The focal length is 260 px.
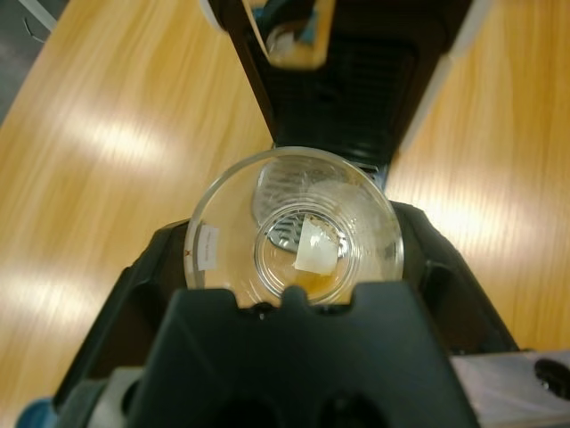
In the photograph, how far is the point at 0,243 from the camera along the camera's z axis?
245 mm

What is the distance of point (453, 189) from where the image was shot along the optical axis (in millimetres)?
192

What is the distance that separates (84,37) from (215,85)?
18.5 cm

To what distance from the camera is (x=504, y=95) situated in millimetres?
200

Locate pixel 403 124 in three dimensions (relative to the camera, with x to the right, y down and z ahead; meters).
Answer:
(0.059, -0.056, 0.138)

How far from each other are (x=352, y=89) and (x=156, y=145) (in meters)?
0.191

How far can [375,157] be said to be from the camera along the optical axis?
0.573 feet

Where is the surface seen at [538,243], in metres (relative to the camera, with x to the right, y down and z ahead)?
(0.167, 0.008, 0.175)

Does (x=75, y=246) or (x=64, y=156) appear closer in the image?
(x=75, y=246)

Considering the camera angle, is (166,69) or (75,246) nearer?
(75,246)

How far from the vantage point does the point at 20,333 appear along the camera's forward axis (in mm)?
223

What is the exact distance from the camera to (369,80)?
0.114 metres

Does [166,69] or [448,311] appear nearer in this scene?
[448,311]

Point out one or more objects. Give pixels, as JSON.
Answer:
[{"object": "tumbler", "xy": [294, 227]}]

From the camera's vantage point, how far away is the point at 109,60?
0.271 metres

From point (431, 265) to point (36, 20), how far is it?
8.030ft

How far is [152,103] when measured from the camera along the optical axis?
0.820 ft

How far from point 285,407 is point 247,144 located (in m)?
0.214
